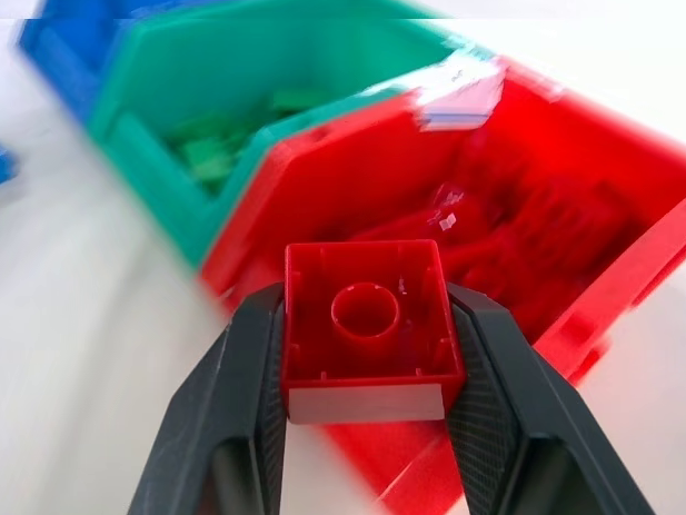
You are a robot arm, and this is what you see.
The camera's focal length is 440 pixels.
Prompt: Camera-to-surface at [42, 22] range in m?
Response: 0.275

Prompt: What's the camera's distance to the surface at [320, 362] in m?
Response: 0.081

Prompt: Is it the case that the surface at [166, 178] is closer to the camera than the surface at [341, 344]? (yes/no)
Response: No.

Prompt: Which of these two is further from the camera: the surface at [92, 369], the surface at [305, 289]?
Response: surface at [92, 369]

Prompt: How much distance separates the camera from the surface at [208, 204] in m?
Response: 0.176

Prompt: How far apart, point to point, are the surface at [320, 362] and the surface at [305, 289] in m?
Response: 0.016

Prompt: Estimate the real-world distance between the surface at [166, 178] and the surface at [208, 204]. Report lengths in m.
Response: 0.029

